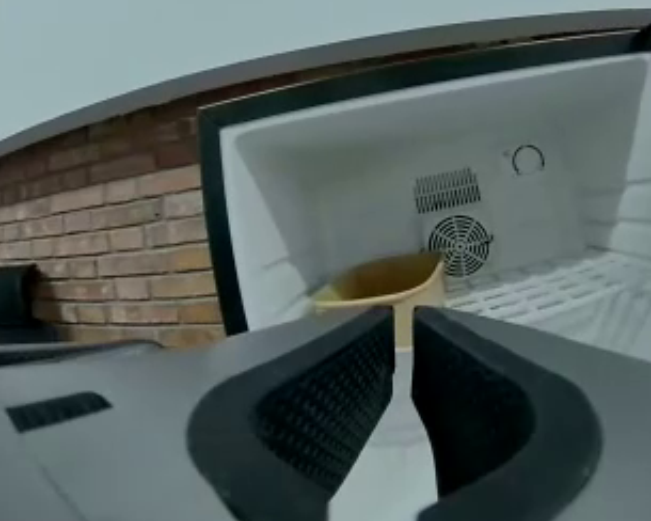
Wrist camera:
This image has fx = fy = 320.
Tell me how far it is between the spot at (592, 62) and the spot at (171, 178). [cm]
~82.8 centimeters

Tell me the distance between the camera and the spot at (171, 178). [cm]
~75.4 centimeters

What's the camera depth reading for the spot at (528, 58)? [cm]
~17.6 centimeters

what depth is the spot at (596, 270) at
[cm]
~30.4 centimeters

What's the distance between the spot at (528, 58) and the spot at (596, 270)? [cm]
~27.0 centimeters

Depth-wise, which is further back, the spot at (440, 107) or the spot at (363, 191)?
the spot at (363, 191)

